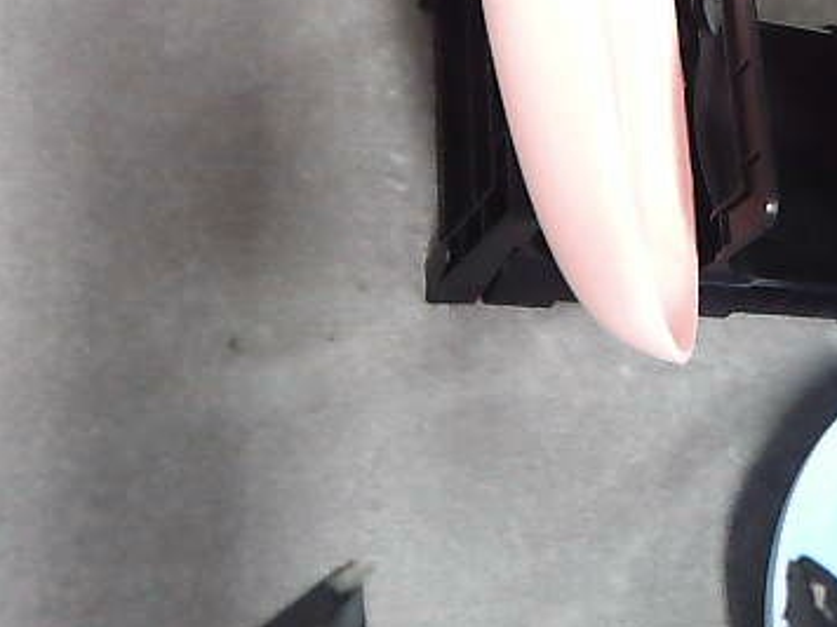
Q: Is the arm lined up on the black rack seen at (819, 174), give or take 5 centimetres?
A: No
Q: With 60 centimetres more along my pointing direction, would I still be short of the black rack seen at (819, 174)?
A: No
